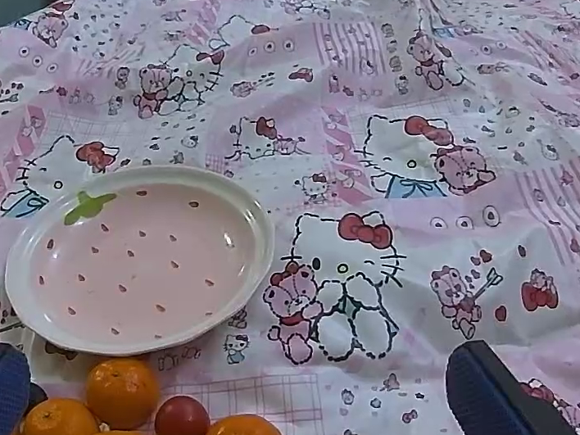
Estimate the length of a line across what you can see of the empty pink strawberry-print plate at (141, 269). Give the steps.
Real span ≈ 19.8 cm
Edges: (7, 291), (273, 228)
Apparent span = sqrt((273 - 7)^2 + (291 - 228)^2) = 273 px
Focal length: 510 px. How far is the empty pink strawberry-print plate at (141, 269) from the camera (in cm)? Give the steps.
Distance from the camera = focal length * real span / apparent span = 510 * 19.8 / 273 = 37.0 cm
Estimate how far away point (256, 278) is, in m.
0.332
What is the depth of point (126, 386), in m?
0.265
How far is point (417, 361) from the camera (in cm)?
28.7
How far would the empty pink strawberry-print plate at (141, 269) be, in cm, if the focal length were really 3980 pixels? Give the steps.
Distance from the camera = focal length * real span / apparent span = 3980 * 19.8 / 273 = 288.7 cm
